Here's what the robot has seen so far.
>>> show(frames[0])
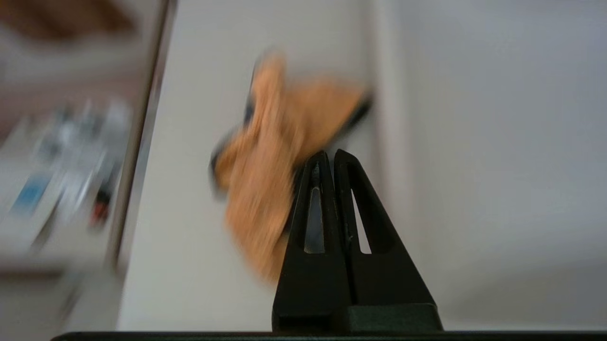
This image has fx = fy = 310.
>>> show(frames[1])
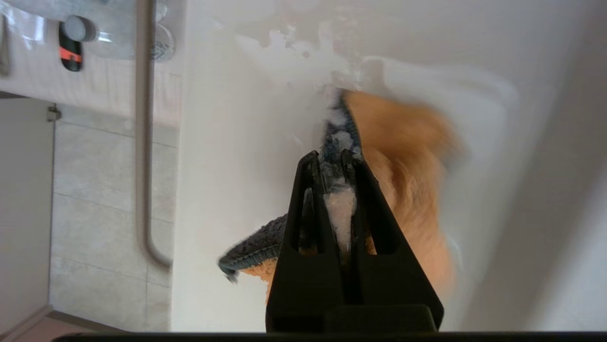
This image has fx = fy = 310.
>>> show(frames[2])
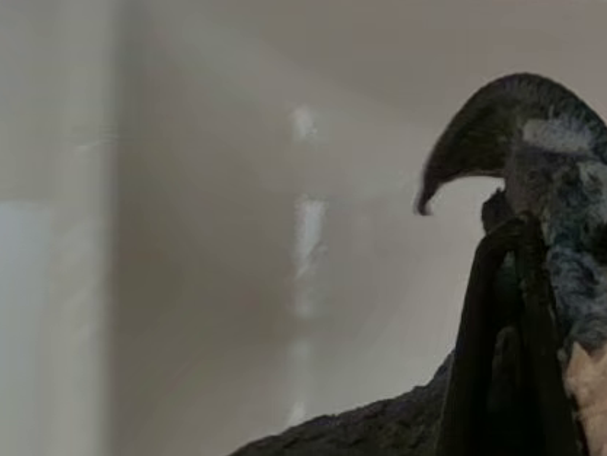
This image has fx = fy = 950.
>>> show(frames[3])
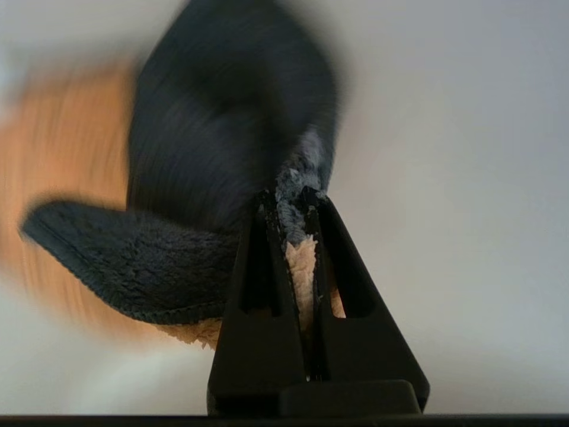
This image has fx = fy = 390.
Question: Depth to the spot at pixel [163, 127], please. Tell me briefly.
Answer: About 16.3cm from the camera.

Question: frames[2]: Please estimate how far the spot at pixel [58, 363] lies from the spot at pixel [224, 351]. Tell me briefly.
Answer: Looks like 5.7cm.

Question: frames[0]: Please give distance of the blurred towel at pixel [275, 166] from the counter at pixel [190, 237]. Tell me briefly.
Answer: Just about 11.7cm.

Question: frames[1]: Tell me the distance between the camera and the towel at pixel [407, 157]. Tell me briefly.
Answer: Maybe 17.8cm.

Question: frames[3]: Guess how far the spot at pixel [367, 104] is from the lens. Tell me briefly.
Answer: 18.0cm.

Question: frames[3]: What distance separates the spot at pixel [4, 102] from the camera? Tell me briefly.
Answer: 16.3cm from the camera.

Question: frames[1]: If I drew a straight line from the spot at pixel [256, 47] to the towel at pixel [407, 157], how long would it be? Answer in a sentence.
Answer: It's about 11.7cm.

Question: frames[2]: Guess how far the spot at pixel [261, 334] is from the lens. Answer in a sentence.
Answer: The spot at pixel [261, 334] sits about 36.9cm away.

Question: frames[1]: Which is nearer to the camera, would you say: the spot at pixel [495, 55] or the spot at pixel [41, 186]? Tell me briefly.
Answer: The spot at pixel [495, 55], I think.

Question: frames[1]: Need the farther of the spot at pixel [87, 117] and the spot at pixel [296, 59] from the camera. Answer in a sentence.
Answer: The spot at pixel [87, 117] is further.

